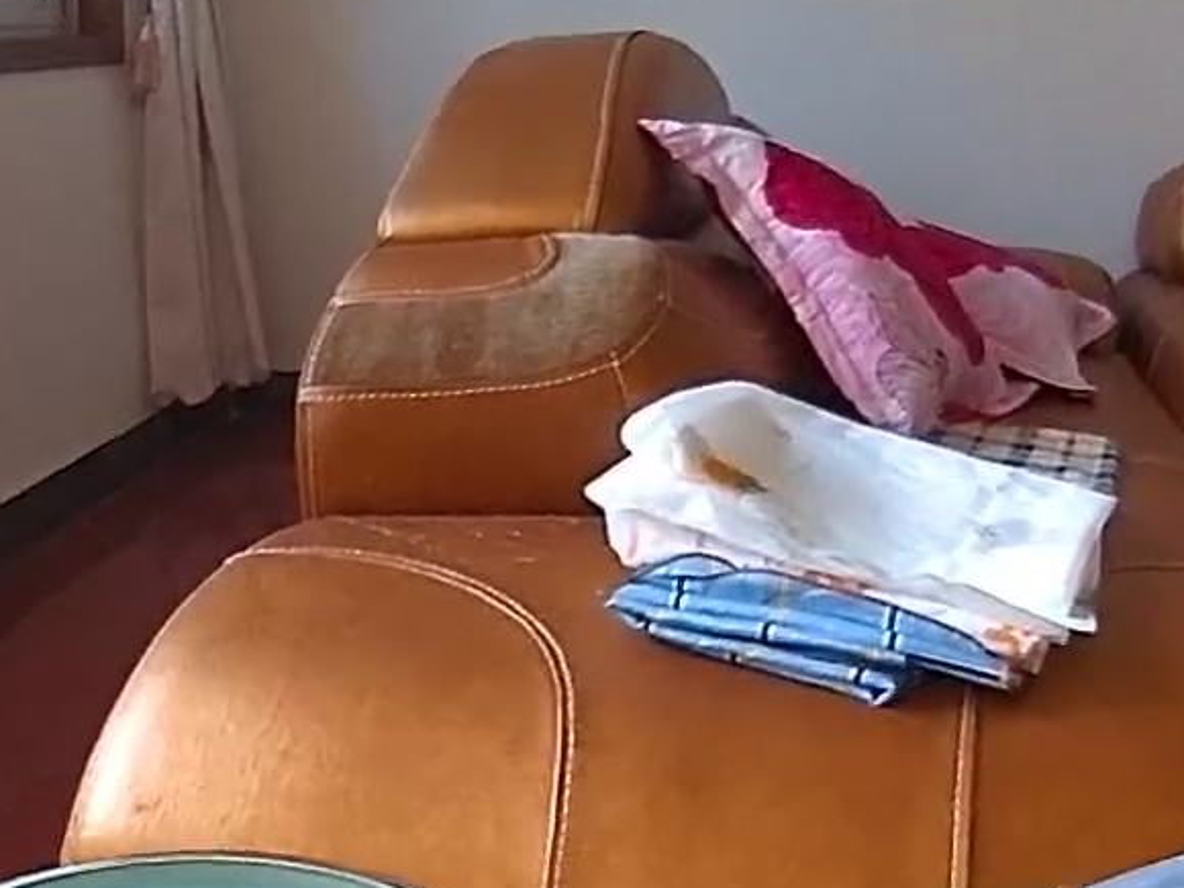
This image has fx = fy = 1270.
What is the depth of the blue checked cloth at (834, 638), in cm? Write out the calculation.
Physical size: about 28.4 cm
Edges: (625, 580), (1010, 687)
Size in the image = sqrt((1010 - 625)^2 + (687 - 580)^2) = 400 px
Distance = focal length * physical size / size in the image = 1270 * 28.4 / 400 = 90.2 cm
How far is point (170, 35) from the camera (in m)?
2.13
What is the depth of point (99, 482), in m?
2.27
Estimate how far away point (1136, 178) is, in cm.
234.6
